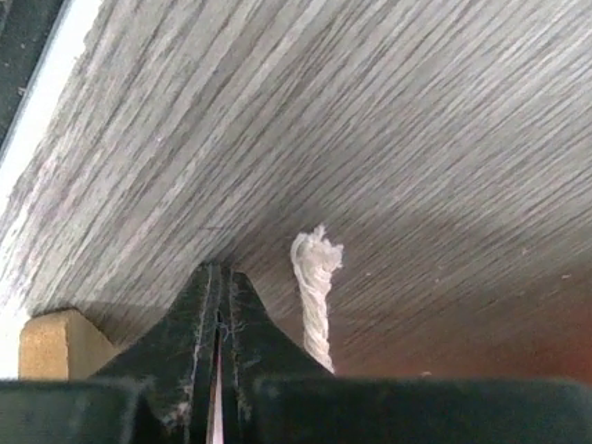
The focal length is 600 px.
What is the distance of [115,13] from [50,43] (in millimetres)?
11

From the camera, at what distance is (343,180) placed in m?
0.129

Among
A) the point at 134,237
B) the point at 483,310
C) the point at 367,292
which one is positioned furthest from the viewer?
the point at 483,310

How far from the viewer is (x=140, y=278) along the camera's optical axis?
143 millimetres

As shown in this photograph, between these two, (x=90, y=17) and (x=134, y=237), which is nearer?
(x=90, y=17)

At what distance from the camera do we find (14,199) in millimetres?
109

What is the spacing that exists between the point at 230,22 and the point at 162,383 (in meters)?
0.052

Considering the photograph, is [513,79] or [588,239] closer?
[513,79]

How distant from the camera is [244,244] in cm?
14.2

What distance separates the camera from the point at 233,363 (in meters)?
0.084

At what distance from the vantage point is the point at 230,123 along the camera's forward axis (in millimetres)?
106

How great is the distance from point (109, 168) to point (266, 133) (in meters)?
0.030

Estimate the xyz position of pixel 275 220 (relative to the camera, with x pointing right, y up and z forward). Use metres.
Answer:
(-0.005, 0.000, 0.136)

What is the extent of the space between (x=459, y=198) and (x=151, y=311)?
0.084 m

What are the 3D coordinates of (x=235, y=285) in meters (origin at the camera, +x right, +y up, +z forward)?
(-0.013, -0.013, 0.125)

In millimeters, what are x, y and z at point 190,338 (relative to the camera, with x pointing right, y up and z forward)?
(-17, -18, 94)

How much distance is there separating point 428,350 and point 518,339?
4.0 cm

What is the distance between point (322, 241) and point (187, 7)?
0.247 feet

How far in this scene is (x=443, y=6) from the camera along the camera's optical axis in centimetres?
9.6

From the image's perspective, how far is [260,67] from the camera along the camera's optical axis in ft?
0.318

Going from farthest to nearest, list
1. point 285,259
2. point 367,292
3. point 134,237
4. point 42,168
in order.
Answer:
point 367,292
point 285,259
point 134,237
point 42,168

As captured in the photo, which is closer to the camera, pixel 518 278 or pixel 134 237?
pixel 134 237

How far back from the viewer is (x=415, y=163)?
0.428 feet
